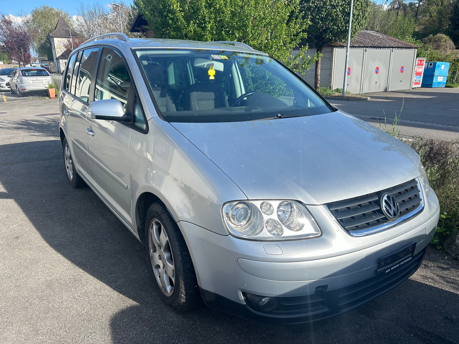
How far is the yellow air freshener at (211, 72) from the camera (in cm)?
327.3
